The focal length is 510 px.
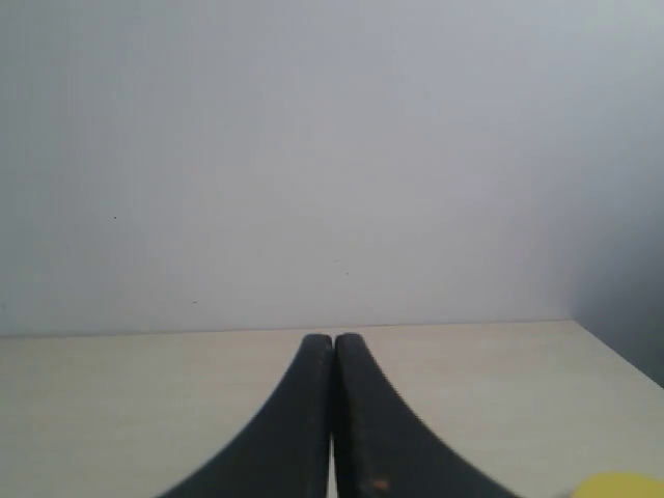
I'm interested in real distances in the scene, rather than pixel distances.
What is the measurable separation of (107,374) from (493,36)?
607 mm

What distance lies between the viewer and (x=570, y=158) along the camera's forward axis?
678 millimetres

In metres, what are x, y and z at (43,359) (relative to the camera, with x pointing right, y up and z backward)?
(-0.346, -0.158, -0.623)

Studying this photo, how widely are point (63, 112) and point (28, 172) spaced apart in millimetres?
88

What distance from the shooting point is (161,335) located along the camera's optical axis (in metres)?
0.686

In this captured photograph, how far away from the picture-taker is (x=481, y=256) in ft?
2.323

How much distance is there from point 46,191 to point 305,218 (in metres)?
0.320

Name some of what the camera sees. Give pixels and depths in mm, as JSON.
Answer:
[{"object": "table", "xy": [123, 395], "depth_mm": 553}]

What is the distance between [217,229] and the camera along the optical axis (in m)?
0.666

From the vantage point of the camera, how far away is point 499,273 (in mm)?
718

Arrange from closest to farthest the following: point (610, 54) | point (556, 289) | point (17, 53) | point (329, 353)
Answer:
1. point (329, 353)
2. point (17, 53)
3. point (610, 54)
4. point (556, 289)

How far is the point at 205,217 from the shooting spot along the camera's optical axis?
0.660 m

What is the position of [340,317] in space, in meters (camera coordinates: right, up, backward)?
(0.014, -0.125, -0.716)

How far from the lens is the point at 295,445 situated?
7.3 centimetres

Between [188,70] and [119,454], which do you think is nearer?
[119,454]

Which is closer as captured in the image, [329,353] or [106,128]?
[329,353]

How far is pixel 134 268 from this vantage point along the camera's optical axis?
2.201ft

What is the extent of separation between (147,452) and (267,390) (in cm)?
13.7
